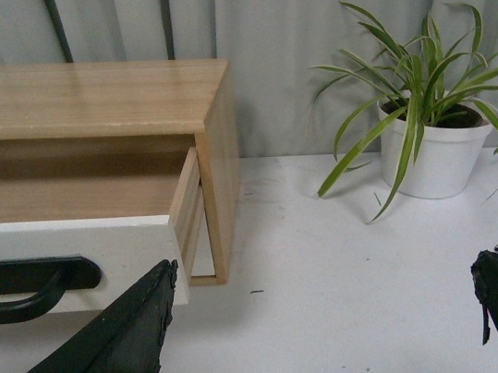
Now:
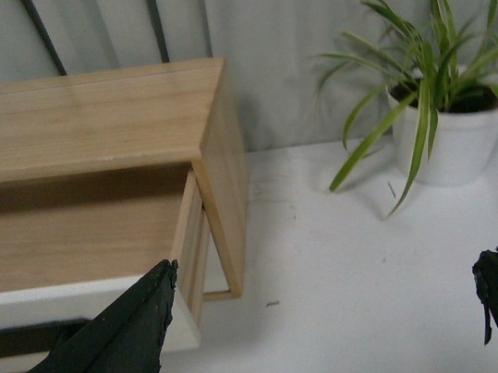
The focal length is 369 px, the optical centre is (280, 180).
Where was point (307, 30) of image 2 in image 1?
[307, 43]
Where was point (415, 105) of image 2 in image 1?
[403, 118]
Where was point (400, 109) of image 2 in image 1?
[389, 120]
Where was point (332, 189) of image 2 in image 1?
[320, 194]
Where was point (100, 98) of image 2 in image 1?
[108, 81]
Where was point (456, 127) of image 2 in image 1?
[441, 140]
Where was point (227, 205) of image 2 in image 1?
[222, 189]
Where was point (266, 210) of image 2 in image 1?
[255, 209]
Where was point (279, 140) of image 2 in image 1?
[272, 148]
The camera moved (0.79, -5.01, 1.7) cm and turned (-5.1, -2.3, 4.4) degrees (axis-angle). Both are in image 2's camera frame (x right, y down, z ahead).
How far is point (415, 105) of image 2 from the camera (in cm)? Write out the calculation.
Match in image 1: (403, 118)
Lens distortion: small
With the camera's turn undone = (403, 118) rotated by (5.1, 2.3, -4.4) degrees = (416, 72)
Parallax in y = 72 - 105 = -33 px
Pixels from centre = 72 - 180 = -108 px
Depth = (focal length · move down - pixels from centre · move ahead) / parallax = (369 · (-5.01) - (-108) · 1.7) / (-33) = (-1848.69 - (-183.6)) / (-33) = -1665.09 / (-33) = 50.5 cm
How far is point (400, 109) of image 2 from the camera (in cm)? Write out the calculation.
Match in image 1: (389, 120)
Lens distortion: small
With the camera's turn undone = (389, 120) rotated by (5.1, 2.3, -4.4) degrees = (401, 76)
Parallax in y = 76 - 109 = -33 px
Pixels from centre = 76 - 180 = -104 px
Depth = (focal length · move down - pixels from centre · move ahead) / parallax = (369 · (-5.01) - (-104) · 1.7) / (-33) = (-1848.69 - (-176.8)) / (-33) = -1671.89 / (-33) = 50.7 cm
